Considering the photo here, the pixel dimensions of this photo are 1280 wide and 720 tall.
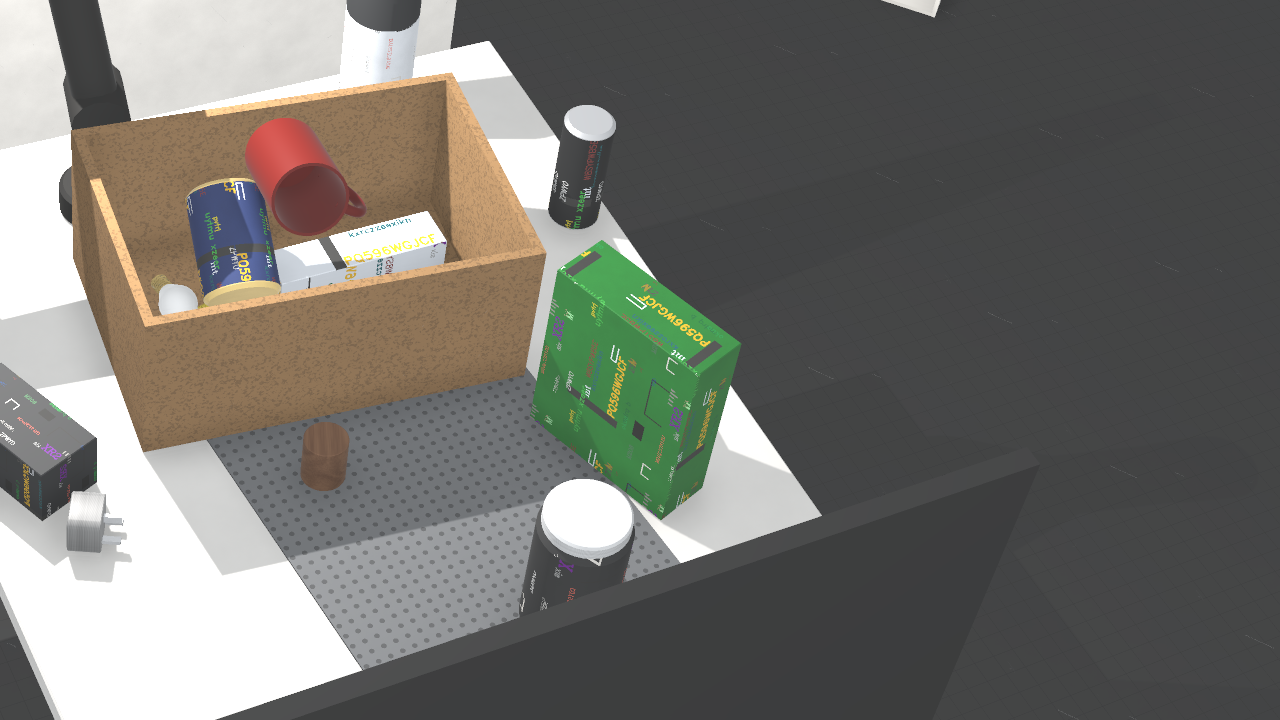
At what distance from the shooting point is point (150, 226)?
2.441m

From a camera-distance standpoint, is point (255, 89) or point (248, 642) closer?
point (248, 642)

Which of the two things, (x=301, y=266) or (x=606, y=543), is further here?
(x=301, y=266)

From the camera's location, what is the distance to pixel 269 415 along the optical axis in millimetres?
2325

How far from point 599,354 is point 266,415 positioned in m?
0.322

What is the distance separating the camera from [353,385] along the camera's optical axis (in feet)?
7.683

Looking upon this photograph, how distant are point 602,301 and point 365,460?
28.5cm

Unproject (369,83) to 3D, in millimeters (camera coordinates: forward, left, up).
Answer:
(2573, 280, 287)

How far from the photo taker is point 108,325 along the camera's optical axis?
233.3cm

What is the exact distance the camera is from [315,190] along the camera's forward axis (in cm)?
235.8

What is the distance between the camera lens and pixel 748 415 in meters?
2.447

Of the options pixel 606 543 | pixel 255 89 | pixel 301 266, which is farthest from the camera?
pixel 255 89

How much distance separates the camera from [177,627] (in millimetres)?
2170

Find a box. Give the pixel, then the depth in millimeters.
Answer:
(362,253), 2451 millimeters

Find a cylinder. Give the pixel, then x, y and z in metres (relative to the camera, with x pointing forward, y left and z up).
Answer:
(324, 456), at (2.259, 0.287, -0.088)

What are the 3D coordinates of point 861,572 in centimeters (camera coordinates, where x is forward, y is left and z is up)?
(202.7, -18.1, -17.4)

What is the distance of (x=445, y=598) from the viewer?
2.234m

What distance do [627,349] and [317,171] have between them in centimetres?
36.9

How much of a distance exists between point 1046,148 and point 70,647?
90.60 inches
